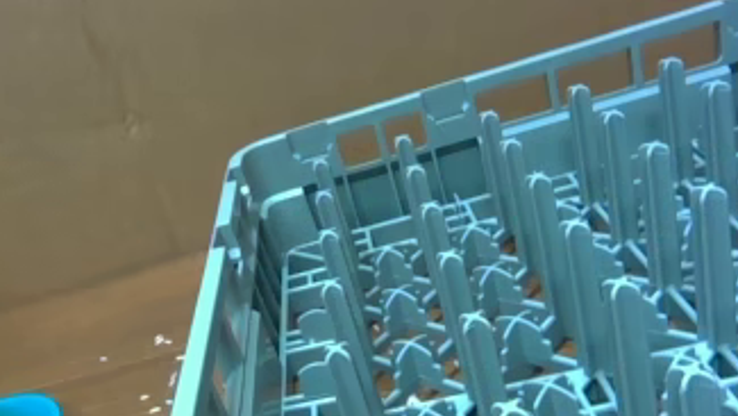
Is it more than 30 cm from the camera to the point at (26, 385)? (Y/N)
Y
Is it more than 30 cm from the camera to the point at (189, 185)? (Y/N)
Y
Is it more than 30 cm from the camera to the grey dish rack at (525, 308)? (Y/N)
Y
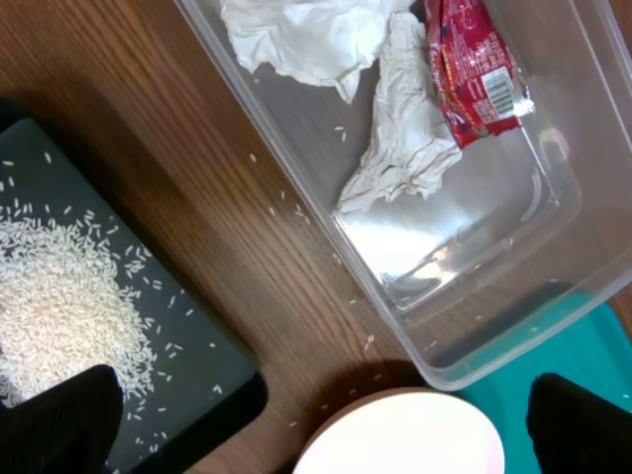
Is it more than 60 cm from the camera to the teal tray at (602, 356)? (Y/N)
N
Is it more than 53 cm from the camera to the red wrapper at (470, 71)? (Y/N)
N
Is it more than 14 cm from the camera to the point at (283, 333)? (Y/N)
Y
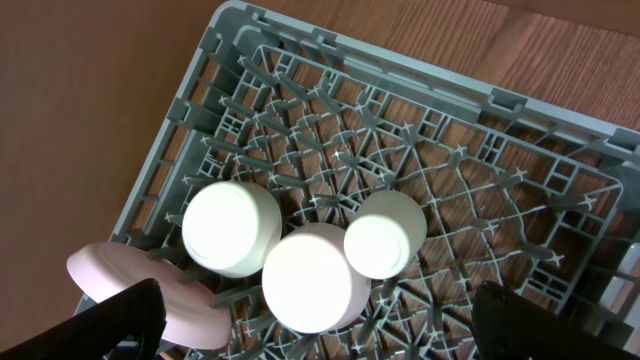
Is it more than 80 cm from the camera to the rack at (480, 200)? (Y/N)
N
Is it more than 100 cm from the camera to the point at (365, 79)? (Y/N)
N
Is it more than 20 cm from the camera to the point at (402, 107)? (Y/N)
Y
